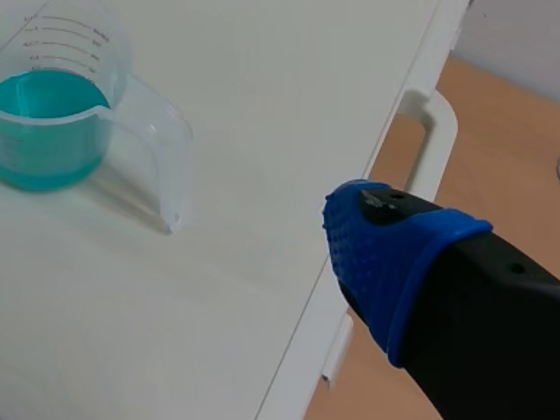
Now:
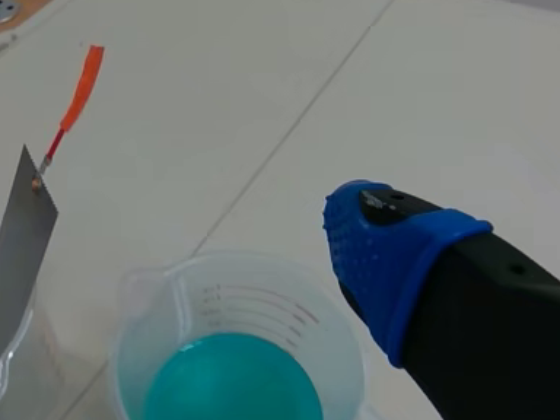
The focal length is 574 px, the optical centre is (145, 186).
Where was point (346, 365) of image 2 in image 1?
[126, 63]
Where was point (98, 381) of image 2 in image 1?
out of view
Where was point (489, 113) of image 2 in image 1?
out of view
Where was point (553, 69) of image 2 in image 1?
out of view
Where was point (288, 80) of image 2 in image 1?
out of view
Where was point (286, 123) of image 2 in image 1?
out of view
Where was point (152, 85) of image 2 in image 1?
out of view
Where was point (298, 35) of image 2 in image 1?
out of view
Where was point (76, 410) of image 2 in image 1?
out of view
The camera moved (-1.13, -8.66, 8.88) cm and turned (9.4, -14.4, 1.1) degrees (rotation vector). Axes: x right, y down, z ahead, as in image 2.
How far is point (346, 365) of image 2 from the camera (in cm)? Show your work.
Match in image 1: (126, 63)
Lens distortion: small
Corrected for the turn = (126, 63) rotated by (-9.4, 14.4, -1.1) degrees = (270, 157)
Disparity in y = 157 - 365 = -208 px
Pixels from centre = 157 - 186 = -29 px
Depth = (focal length * move down - pixels from centre * move ahead) / disparity = (574 * (-8.66) - (-29) * 8.88) / (-208) = (-4970.84 - (-257.52)) / (-208) = -4713.32 / (-208) = 22.7 cm
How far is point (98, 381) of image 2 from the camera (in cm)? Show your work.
Match in image 1: out of view, so can't triangulate
Depth by eye ≈ 30.2 cm
